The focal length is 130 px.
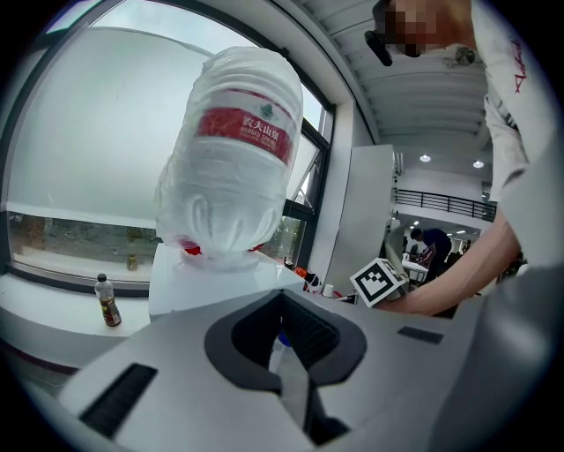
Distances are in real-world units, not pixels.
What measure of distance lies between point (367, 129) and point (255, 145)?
7.750ft

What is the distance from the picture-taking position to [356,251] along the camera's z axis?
1076 mm

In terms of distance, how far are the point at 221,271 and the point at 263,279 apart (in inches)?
3.18

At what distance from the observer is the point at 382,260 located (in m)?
0.211

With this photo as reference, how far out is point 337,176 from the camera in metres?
1.274

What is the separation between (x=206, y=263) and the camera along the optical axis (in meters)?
0.217

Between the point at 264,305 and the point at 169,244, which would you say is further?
the point at 169,244

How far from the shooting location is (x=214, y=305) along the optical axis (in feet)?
0.485

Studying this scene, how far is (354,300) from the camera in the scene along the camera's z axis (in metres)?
0.210

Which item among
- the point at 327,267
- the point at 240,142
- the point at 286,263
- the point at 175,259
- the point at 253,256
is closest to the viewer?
the point at 240,142

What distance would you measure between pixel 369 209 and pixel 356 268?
531 mm

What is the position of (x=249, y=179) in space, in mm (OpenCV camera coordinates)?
(-49, -70, 197)

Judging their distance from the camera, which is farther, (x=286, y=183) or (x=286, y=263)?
(x=286, y=263)

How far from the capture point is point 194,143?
164mm

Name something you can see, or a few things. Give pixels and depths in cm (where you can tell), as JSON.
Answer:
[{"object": "small bottle", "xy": [107, 299]}, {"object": "dispenser", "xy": [204, 282], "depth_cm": 18.2}]

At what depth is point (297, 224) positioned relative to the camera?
156.0 centimetres

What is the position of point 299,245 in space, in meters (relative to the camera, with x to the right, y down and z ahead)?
(0.200, 0.236, 1.490)

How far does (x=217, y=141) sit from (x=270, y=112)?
103 mm
